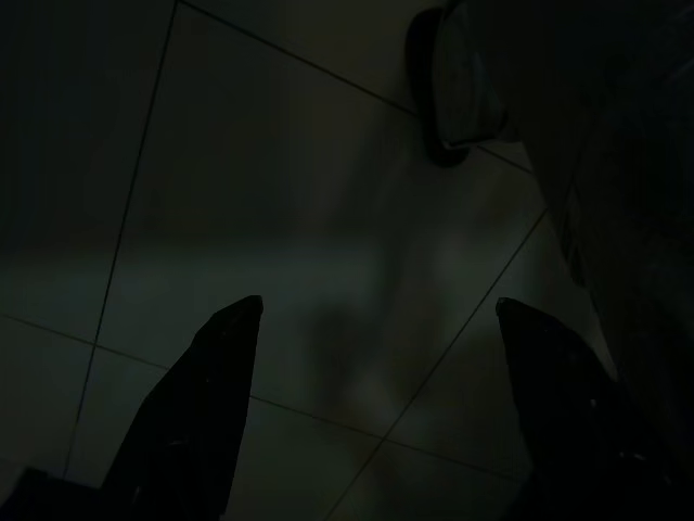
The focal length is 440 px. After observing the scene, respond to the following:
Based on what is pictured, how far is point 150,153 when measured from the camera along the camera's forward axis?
53.9 cm

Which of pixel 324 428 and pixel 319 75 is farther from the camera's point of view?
pixel 324 428

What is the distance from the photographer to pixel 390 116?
0.540 m

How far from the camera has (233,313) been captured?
10.5 centimetres

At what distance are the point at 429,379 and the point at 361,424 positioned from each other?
146 millimetres

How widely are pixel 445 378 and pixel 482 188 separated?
32.2 centimetres

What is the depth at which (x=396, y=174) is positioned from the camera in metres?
0.566

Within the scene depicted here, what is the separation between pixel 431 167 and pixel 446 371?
0.340 metres

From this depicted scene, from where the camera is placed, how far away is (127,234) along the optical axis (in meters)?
0.589

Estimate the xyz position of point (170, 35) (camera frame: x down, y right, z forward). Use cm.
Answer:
(-25.6, -20.1, 48.9)

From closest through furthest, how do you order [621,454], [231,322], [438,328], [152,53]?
1. [621,454]
2. [231,322]
3. [152,53]
4. [438,328]

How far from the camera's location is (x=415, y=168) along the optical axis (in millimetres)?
566

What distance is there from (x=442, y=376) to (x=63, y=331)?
1.952 feet

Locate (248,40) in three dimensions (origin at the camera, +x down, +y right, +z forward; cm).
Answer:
(-25.3, -11.4, 49.6)

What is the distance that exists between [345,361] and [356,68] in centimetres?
42.4

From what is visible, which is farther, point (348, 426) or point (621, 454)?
point (348, 426)

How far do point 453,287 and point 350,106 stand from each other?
294mm

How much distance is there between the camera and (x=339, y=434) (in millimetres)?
758

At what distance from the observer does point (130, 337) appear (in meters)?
0.657

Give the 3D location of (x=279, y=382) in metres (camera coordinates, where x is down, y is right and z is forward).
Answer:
(0.194, -0.110, 0.695)

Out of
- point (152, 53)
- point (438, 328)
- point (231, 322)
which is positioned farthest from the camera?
point (438, 328)

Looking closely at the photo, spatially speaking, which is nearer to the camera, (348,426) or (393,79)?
(393,79)

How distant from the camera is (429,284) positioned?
0.636m
